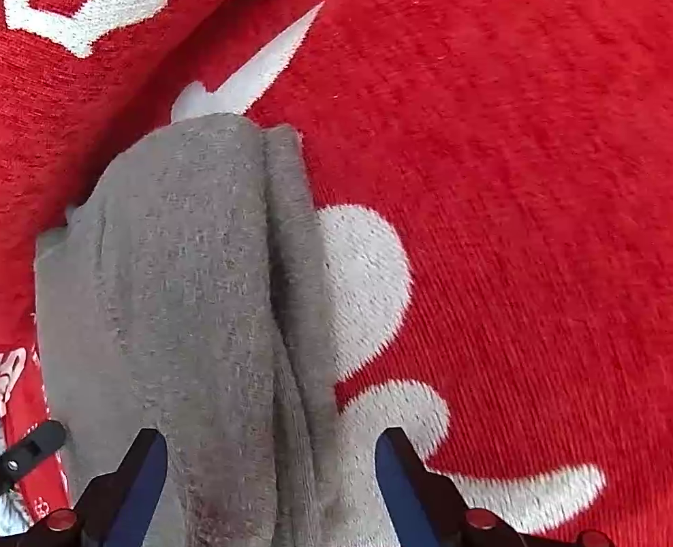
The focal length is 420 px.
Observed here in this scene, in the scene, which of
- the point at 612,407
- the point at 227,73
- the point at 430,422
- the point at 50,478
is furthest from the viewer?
the point at 50,478

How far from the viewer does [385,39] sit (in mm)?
135

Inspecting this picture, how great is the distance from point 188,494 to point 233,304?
72mm

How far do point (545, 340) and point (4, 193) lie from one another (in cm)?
27.1

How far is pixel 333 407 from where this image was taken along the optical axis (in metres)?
0.144

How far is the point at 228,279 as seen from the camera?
136mm

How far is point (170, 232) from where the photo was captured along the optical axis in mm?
149

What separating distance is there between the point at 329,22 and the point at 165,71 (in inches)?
4.31

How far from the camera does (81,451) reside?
0.194 m

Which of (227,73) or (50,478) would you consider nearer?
(227,73)

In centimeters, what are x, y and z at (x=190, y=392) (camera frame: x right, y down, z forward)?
(-5.1, 4.1, 13.7)

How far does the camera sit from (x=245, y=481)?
12.2 centimetres

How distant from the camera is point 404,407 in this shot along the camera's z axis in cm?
13.0

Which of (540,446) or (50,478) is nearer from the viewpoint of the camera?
(540,446)

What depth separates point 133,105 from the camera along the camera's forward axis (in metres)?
0.213

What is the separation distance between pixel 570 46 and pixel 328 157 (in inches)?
3.81

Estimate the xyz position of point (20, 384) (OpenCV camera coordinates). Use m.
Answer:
(-0.589, 0.194, 0.600)

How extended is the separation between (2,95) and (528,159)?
212 mm

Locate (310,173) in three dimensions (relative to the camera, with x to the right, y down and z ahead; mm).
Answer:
(-9, -38, 158)

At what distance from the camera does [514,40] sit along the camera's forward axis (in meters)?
0.112

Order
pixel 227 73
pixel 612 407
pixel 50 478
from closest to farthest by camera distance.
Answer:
pixel 612 407 < pixel 227 73 < pixel 50 478

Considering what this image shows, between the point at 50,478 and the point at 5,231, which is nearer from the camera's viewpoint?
the point at 5,231

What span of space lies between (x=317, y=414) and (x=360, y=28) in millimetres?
145
